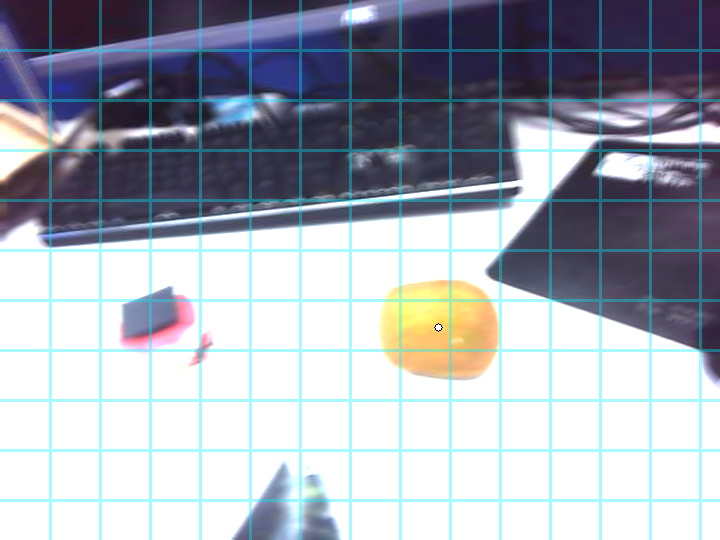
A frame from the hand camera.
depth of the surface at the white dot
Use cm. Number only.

28.2

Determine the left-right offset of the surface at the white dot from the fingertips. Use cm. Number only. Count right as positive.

5.4

